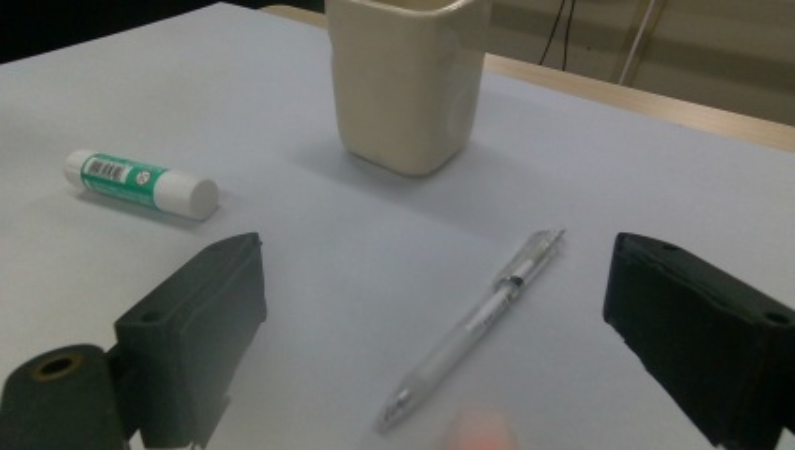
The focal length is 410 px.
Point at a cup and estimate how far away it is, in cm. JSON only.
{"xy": [404, 79], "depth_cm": 22.6}
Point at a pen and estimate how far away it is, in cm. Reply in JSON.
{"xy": [479, 325], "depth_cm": 18.9}
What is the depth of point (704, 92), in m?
1.24
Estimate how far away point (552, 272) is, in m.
0.22
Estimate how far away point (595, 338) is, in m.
0.19
